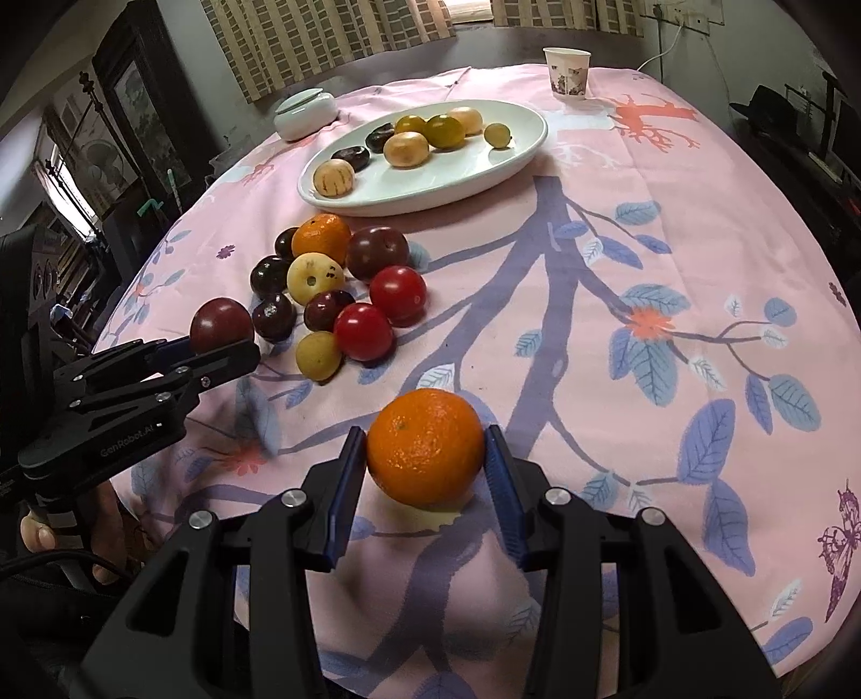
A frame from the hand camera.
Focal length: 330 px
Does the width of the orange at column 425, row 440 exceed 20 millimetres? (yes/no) Yes
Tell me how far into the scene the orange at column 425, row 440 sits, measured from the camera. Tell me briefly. 104 millimetres.
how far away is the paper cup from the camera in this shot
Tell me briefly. 337 millimetres, roughly.
